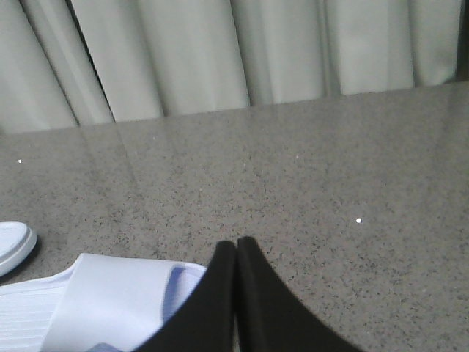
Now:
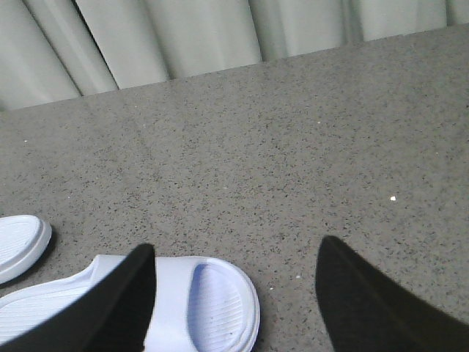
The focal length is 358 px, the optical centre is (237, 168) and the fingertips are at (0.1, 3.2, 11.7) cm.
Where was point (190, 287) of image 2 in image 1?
[166, 285]
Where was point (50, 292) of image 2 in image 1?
[31, 290]
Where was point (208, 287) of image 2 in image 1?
[184, 288]
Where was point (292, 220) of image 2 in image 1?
[267, 236]
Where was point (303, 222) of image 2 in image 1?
[277, 238]
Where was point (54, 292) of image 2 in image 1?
[35, 290]
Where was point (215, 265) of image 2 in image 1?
[192, 269]
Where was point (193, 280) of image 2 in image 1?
[169, 281]
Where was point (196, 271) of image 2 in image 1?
[173, 274]
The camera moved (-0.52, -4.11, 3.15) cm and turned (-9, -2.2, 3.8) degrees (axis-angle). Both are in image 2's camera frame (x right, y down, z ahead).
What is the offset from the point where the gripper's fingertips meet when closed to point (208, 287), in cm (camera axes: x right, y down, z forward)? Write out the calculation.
Match in image 1: (184, 288)
Lens distortion: small
Without the rotation = (184, 288) rotated by (9, 2.2, -3.8) degrees = (206, 230)
Parallax in y = 230 - 287 = -57 px
Pixels from centre = 230 - 168 = 62 px
Depth = (focal length × move down - pixels from centre × move ahead) / parallax = (358 × (-4.11) - 62 × 3.15) / (-57) = (-1471.38 - 195.3) / (-57) = -1666.68 / (-57) = 29.2 cm
Right of the camera = (x - centre x) × depth / focal length = (208 - 237) × 29.2 / 358 = -2.4 cm
Down from the camera = (y - centre y) × depth / focal length = (287 - 168) × 29.2 / 358 = 9.7 cm
From the fingertips = (right, down, depth) - fingertips = (-2.4, 9.7, 29.2) - (0.1, 3.2, 11.7) = (-2.5, 6.5, 17.5) cm
Between the fingers? no
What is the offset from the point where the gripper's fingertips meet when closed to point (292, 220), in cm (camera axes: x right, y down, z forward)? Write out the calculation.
Match in image 1: (267, 236)
Lens distortion: small
Without the rotation = (267, 236) rotated by (9, 2.2, -3.8) degrees = (283, 177)
Parallax in y = 177 - 220 = -43 px
Pixels from centre = 177 - 168 = 9 px
Depth = (focal length × move down - pixels from centre × move ahead) / parallax = (358 × (-4.11) - 9 × 3.15) / (-43) = (-1471.38 - 28.35) / (-43) = -1499.73 / (-43) = 34.9 cm
Right of the camera = (x - centre x) × depth / focal length = (292 - 237) × 34.9 / 358 = 5.4 cm
Down from the camera = (y - centre y) × depth / focal length = (220 - 168) × 34.9 / 358 = 5.1 cm
From the fingertips = (right, down, depth) - fingertips = (5.4, 5.1, 34.9) - (0.1, 3.2, 11.7) = (5.3, 1.9, 23.2) cm
Between the fingers? no
